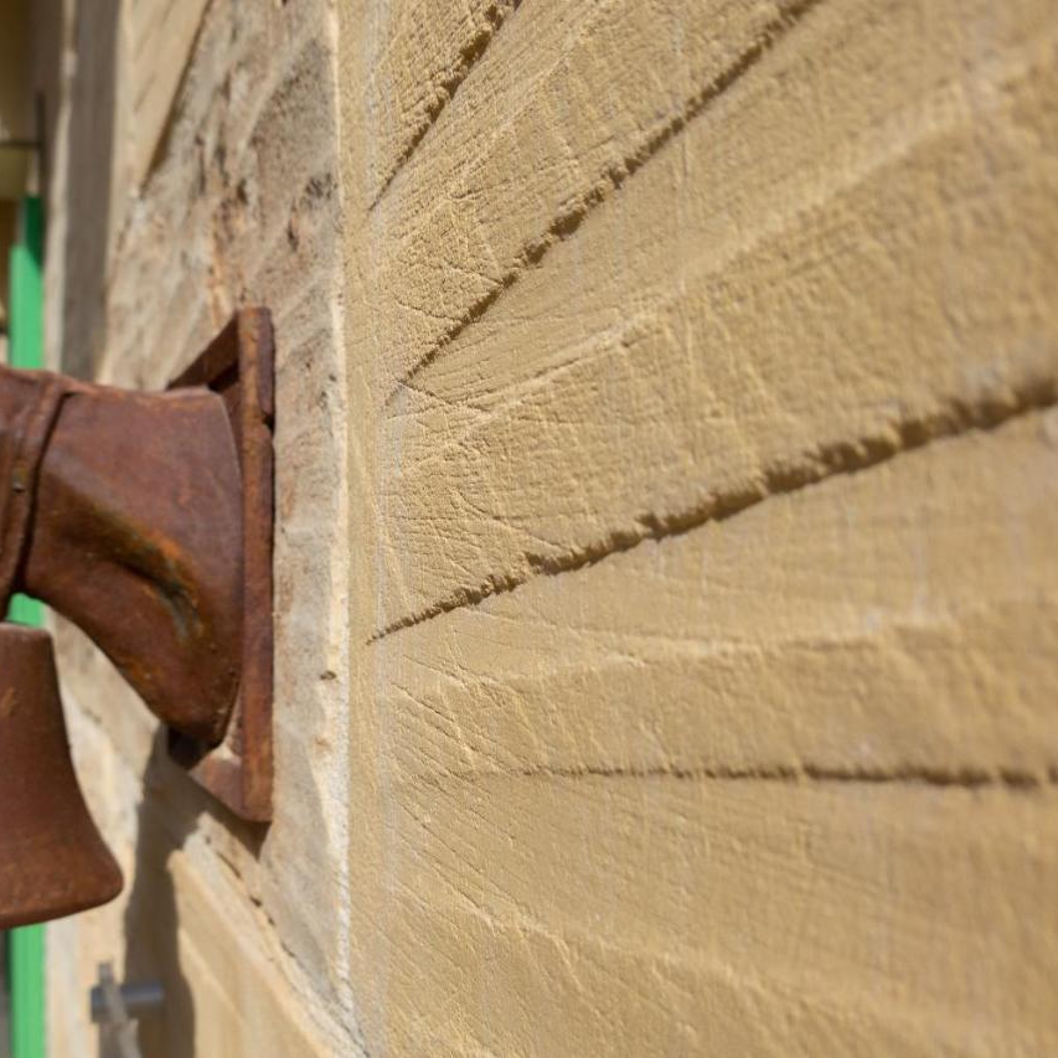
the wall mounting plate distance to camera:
42.8 centimetres.
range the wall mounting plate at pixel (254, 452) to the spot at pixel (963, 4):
24.5 centimetres.
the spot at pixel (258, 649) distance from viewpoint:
42.9 centimetres.
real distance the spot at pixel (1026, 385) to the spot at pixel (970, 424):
0.9 centimetres.
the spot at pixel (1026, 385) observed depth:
20.8 centimetres.
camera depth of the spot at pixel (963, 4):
21.2 centimetres.
